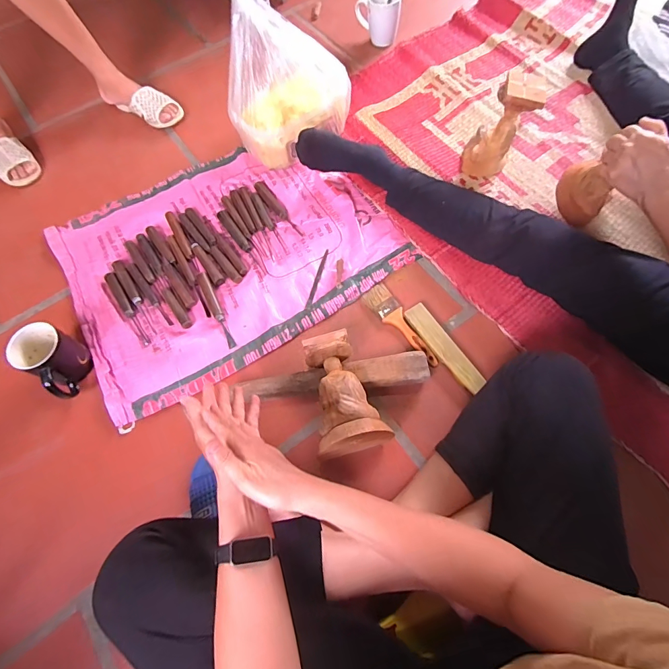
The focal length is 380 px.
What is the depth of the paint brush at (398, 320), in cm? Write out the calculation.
Edges: (367, 292), (438, 364)
True size across the line of sight ~ 18.6 cm
Size in the image = sqrt((438 - 367)**2 + (364 - 292)**2) = 101 px
Depth = focal length * true size / size in the image = 380 * 18.6 / 101 = 70.0 cm
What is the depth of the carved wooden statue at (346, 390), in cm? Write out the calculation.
Edges: (324, 334), (358, 451)
True size across the line of sight ~ 19.5 cm
Size in the image = sqrt((358 - 324)**2 + (451 - 334)**2) = 122 px
Depth = focal length * true size / size in the image = 380 * 19.5 / 122 = 60.7 cm
